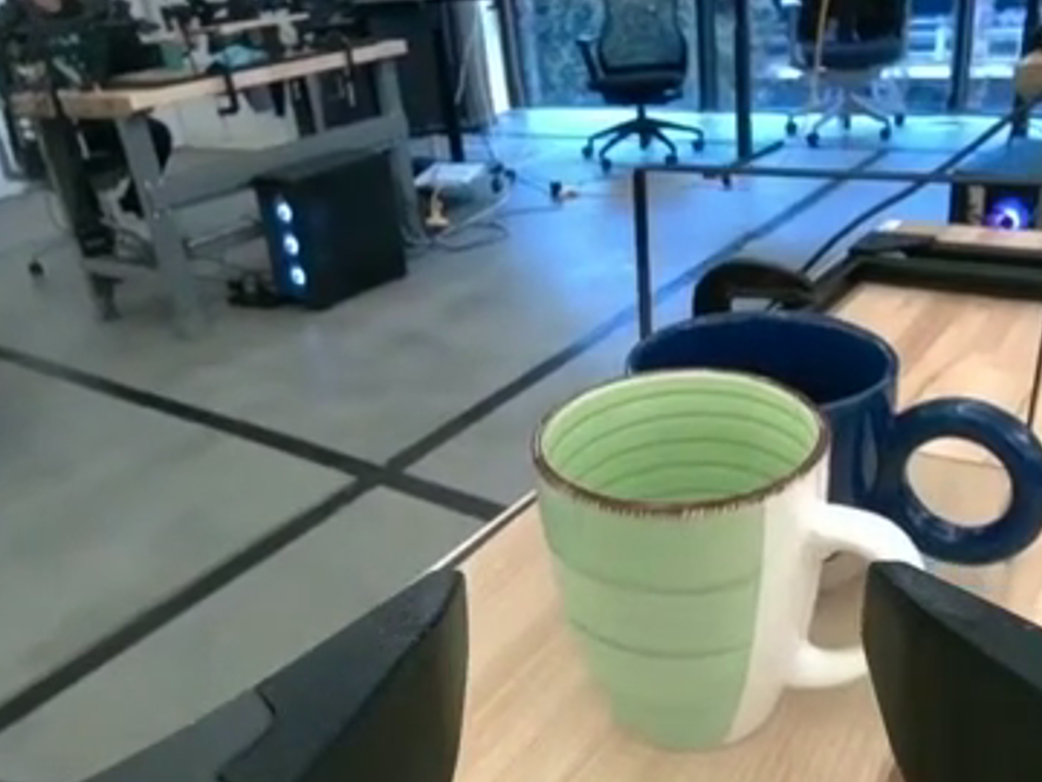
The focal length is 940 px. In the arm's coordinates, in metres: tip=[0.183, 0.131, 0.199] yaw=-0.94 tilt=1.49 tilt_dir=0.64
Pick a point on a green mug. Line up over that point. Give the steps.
Green mug: pixel (687, 595)
Going straight down, the gripper lands: below the picture
Offset right in the picture ~ 0.014 m
Offset up in the picture ~ 0.129 m
Picture right, in the arm's axes = (cos(yaw), sin(yaw)) = (cos(-0.94), sin(-0.94)) = (0.590, -0.808)
Picture up, in the arm's axes = (-sin(yaw), cos(yaw)) = (0.808, 0.590)
Move = offset right * picture right + offset up * picture up = 0.014 * (0.590, -0.808) + 0.129 * (0.808, 0.590) = (0.112, 0.065) m
New position = tip + move = (0.183, 0.131) + (0.112, 0.065) = (0.295, 0.196) m
Length of the move = sqrt(0.112**2 + 0.065**2) = 0.129 m
Lined up already (within 0.02 m)? 0.129 >= 0.02, so no
